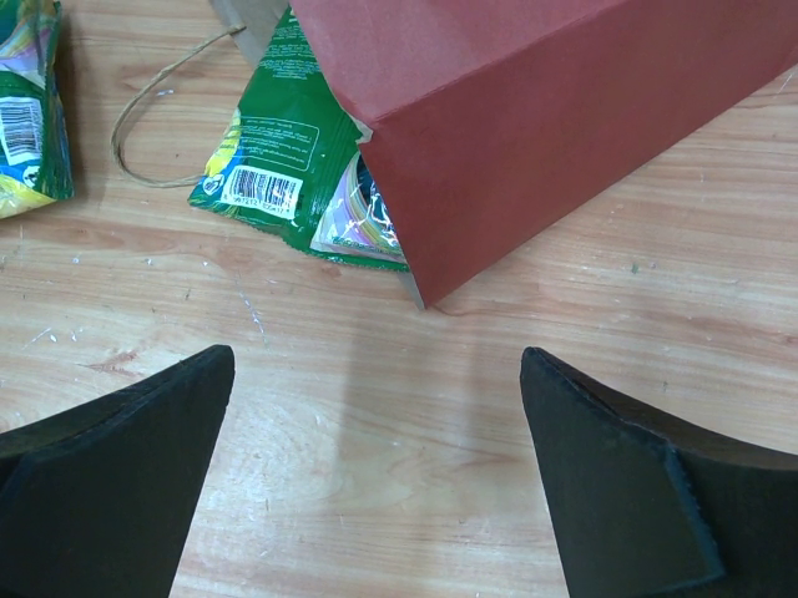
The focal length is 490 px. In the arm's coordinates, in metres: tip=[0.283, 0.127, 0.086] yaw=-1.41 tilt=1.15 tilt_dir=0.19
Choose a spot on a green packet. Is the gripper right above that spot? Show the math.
Green packet: pixel (287, 173)
Spot straight below the gripper: (391, 384)
Error right in the picture ≈ -0.043 m
Error up in the picture ≈ 0.088 m
Picture right, in the arm's axes = (cos(yaw), sin(yaw)) = (cos(-1.41), sin(-1.41)) = (0.160, -0.987)
Picture up, in the arm's axes = (-sin(yaw), cos(yaw)) = (0.987, 0.160)
Move = error right × picture right + error up × picture up = -0.043 × (0.160, -0.987) + 0.088 × (0.987, 0.160) = (0.080, 0.057) m
Goal = tip + move = (0.283, 0.127) + (0.080, 0.057) = (0.363, 0.184) m
Distance to move = √(0.080² + 0.057²) = 0.098 m
Lined up (within 0.02 m)? 0.098 ≥ 0.02, so no
